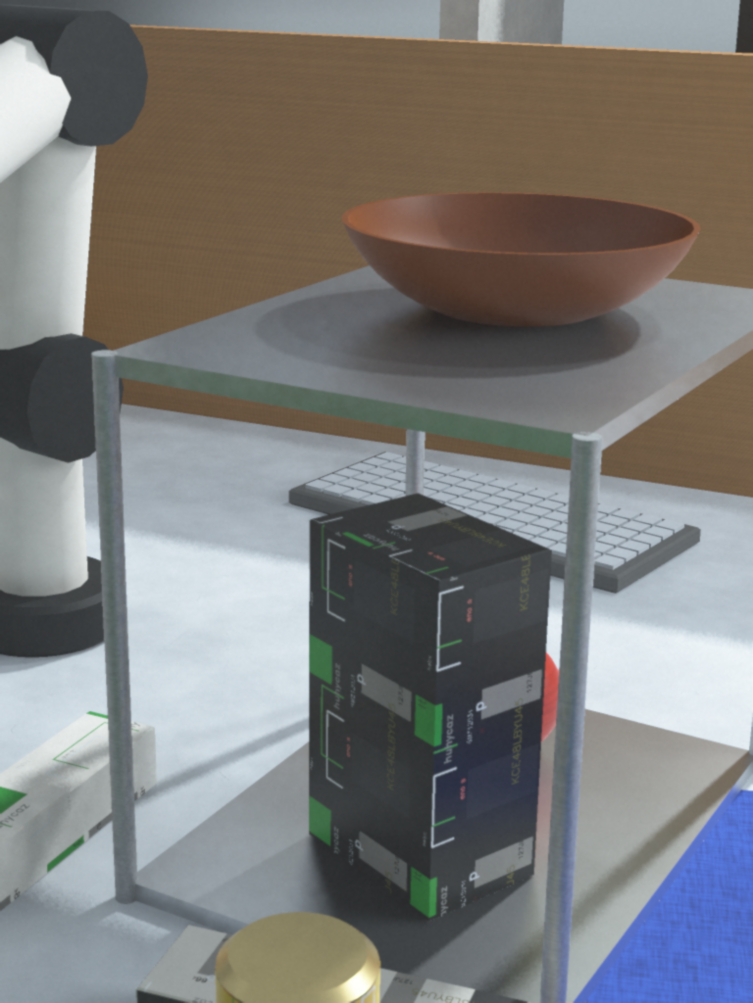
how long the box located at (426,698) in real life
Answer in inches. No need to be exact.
8
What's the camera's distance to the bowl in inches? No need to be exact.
28
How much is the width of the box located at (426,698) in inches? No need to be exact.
5
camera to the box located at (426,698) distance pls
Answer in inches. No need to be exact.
29
